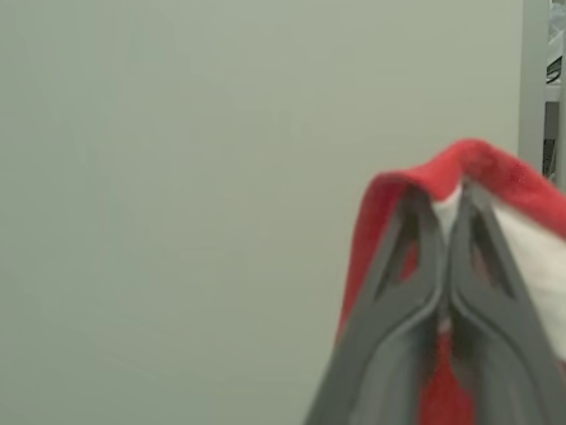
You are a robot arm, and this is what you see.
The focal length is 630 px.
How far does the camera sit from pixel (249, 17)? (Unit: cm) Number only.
48.5
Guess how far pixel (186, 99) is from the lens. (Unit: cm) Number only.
50.5
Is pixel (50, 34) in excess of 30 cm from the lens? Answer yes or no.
Yes
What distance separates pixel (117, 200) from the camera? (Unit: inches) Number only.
22.6
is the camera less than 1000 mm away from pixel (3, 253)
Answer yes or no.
Yes
